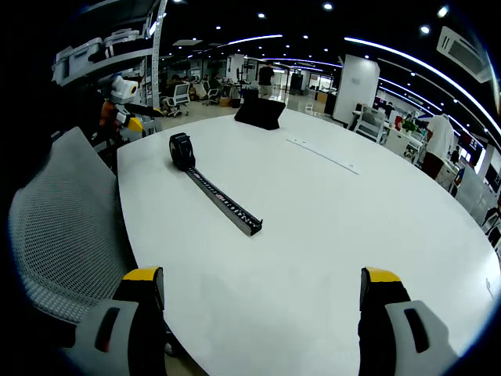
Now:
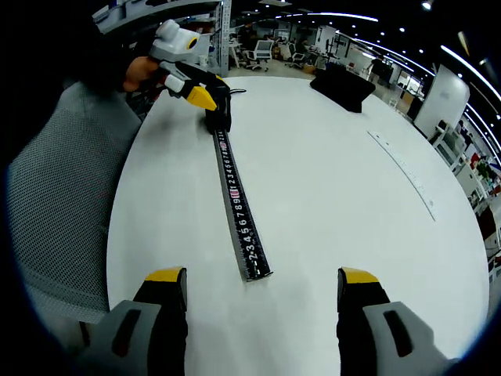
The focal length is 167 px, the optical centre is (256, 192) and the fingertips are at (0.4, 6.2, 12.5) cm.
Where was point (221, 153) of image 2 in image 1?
[199, 180]
